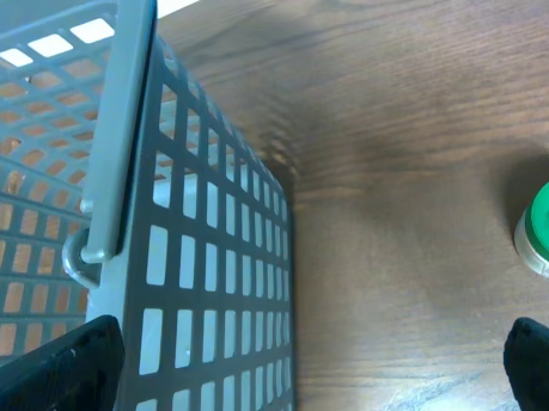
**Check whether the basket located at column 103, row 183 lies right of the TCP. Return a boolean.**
False

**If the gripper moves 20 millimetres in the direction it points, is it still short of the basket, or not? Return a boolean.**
True

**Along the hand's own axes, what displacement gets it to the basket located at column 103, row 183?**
Left by 70 millimetres, up by 21 millimetres and forward by 48 millimetres

